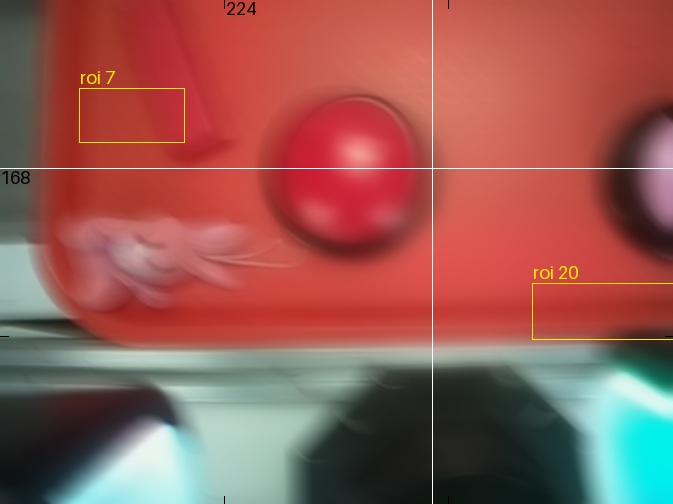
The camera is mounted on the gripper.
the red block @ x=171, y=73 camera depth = 11.1 in.
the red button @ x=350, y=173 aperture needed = 3.2 in.
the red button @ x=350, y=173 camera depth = 10.2 in.
